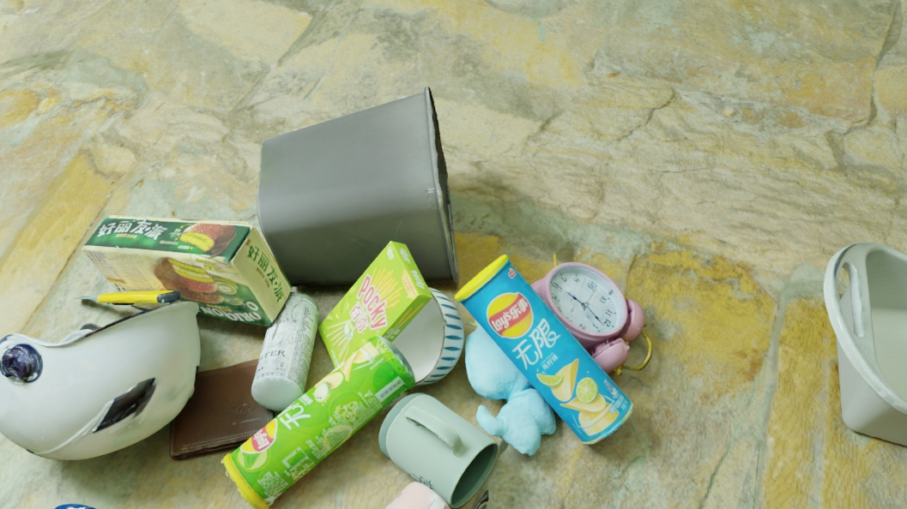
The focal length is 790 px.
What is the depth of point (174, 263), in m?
0.912
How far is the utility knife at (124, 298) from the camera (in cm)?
97.1
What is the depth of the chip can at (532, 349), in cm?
83.5
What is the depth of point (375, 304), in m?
0.893
